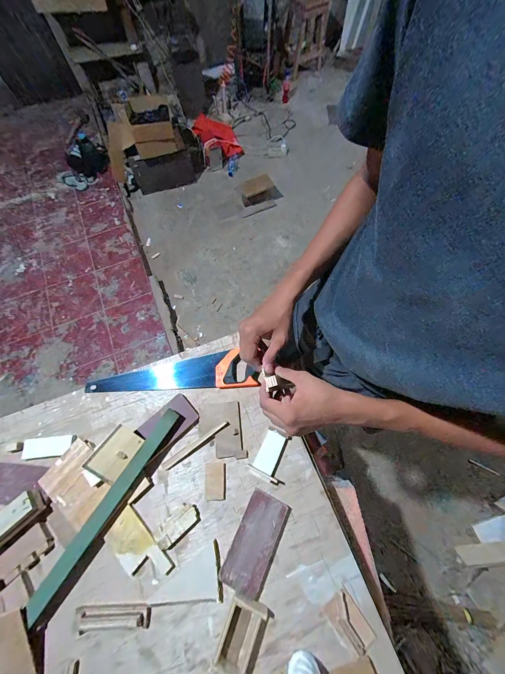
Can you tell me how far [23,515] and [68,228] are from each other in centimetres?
186.0

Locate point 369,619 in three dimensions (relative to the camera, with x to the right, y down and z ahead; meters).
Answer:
(0.260, 0.627, 0.543)

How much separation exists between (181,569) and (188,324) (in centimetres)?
117.3

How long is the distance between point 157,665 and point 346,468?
109.3 cm

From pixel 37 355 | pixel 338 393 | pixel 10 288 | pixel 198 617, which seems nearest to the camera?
pixel 338 393

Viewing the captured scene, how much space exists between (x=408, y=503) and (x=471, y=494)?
1.072 ft

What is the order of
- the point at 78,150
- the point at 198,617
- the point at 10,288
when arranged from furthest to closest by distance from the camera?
the point at 78,150 > the point at 10,288 > the point at 198,617

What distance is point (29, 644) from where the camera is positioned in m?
0.514

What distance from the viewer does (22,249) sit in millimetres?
1739

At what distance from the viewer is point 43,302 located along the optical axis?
1552 mm

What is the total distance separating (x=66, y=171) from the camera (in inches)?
75.92

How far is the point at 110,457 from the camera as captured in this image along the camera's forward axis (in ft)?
2.017

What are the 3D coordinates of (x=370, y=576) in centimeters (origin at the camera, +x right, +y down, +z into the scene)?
(29.3, 59.2, 60.6)

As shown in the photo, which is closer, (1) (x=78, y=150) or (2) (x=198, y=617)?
(2) (x=198, y=617)

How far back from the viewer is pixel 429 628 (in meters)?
1.092

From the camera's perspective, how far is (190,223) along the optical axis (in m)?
1.913

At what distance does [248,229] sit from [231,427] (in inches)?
62.27

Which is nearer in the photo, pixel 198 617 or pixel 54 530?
pixel 198 617

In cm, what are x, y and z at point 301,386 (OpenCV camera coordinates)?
(7.5, 7.5, 37.0)

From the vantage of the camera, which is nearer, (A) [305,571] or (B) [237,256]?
(A) [305,571]

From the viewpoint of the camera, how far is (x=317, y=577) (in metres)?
0.563

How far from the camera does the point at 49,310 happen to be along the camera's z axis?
1.540 meters

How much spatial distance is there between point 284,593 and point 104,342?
139.5 cm
